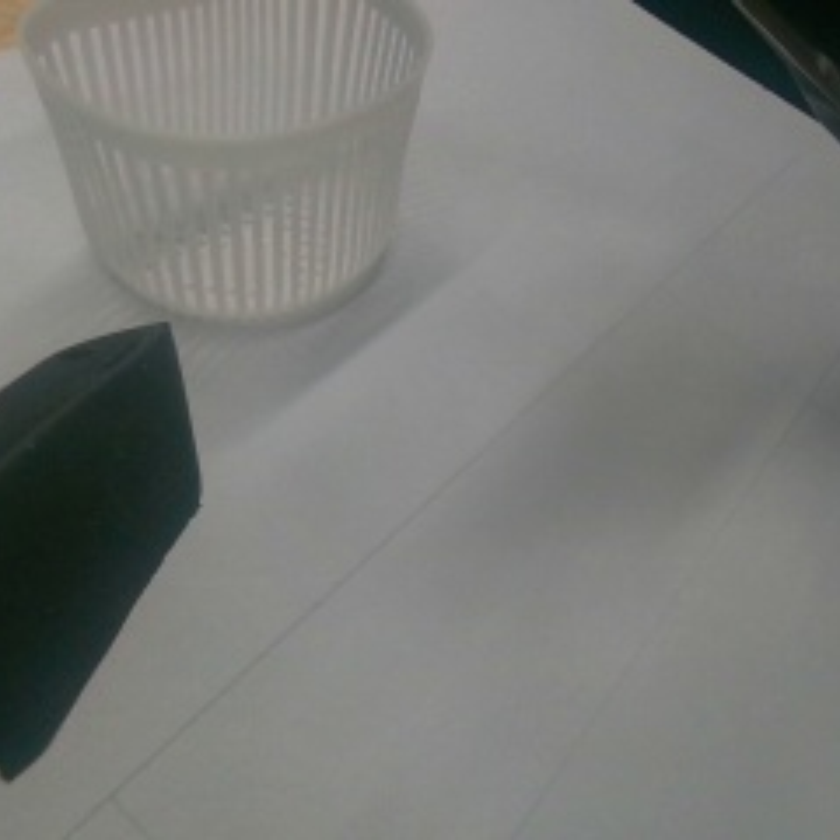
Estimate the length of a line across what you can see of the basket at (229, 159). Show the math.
True span ~ 11.4 cm
Opposite edges: (64, 161), (404, 161)
Span in the image = 404 - 64 = 340 px
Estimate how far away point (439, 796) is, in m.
0.22
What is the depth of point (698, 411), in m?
0.34
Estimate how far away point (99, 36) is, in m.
0.26
